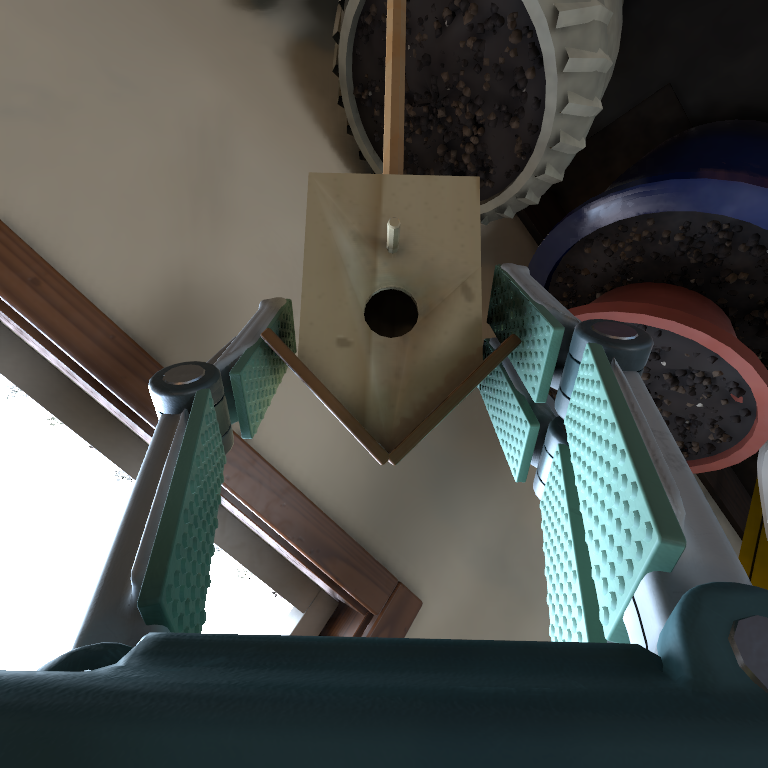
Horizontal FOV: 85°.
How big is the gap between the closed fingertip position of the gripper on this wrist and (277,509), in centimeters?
42.1

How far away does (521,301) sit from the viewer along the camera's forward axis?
144 millimetres

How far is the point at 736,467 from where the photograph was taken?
1194 millimetres

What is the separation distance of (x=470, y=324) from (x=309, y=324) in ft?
0.19

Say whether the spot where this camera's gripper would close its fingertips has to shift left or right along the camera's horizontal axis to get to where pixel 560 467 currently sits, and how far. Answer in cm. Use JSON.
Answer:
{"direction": "right", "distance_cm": 4.8}

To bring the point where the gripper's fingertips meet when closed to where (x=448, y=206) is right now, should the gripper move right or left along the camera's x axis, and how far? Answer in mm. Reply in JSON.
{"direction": "right", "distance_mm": 22}

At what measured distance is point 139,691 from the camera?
0.04 metres

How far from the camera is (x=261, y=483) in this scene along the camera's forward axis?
1.730 ft

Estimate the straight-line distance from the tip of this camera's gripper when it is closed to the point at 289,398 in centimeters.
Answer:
42.7

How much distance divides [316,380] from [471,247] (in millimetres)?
75

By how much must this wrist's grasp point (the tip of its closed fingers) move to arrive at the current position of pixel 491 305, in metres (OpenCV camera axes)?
(0.045, -0.019, 0.008)

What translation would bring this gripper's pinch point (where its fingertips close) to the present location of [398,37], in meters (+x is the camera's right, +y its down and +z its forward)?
(0.005, -0.152, 0.027)

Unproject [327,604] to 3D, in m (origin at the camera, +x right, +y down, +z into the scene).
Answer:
(-0.085, 0.333, 0.634)

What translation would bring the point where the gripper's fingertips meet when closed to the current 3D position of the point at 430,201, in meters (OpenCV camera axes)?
(0.015, -0.053, -0.018)

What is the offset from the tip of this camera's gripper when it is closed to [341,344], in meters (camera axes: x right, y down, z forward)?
(-0.017, 0.001, -0.027)

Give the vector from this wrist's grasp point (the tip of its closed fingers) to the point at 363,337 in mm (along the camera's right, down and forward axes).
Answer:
(-10, -1, -27)

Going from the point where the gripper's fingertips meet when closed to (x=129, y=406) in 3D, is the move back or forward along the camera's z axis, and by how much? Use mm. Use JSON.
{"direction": "forward", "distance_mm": 295}

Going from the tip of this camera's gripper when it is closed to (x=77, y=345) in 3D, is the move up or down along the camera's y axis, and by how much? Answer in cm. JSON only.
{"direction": "up", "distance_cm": 2.6}

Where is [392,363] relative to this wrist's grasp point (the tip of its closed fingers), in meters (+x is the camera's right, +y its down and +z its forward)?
(0.001, 0.008, -0.028)

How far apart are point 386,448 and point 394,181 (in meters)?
0.10
